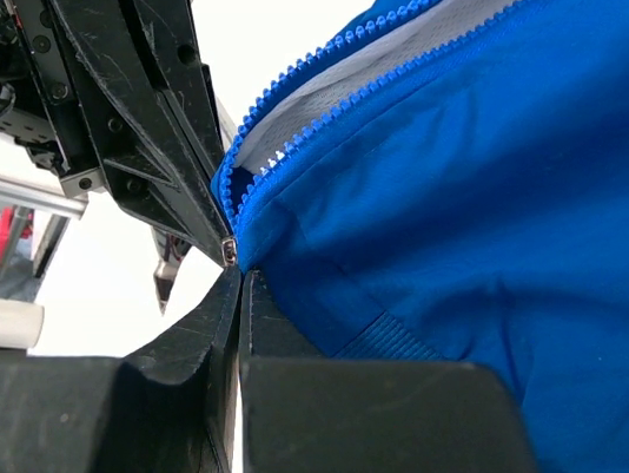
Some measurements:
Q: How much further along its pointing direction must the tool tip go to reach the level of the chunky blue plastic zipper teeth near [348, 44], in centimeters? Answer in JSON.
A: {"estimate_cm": 7.1}
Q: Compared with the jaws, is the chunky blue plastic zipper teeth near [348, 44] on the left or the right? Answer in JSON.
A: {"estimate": "right"}
